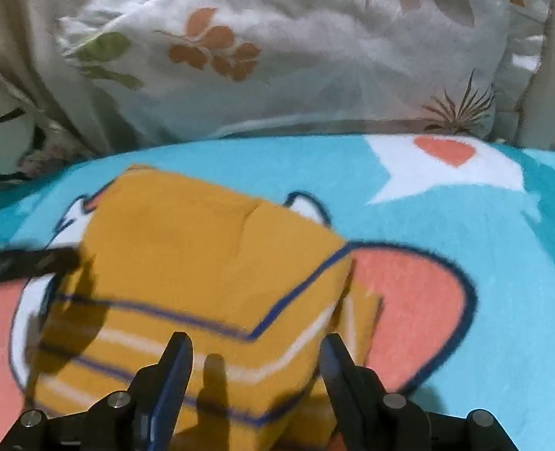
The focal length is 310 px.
Out of the point at column 467, row 31 and the point at column 451, row 99, which is closer in?
The point at column 467, row 31
Which sits in front relative to the camera, the point at column 291, row 335 or the point at column 375, row 172?
The point at column 291, row 335
i need the depth for the point at column 7, row 359
No need to be exact.
About 0.21 m
What depth would a depth sensor at the camera report for the point at column 53, row 144? No need to be exact.
About 0.37 m
So how far away from us is the point at column 89, row 272 in this picture? No need to be exact.
About 0.19 m
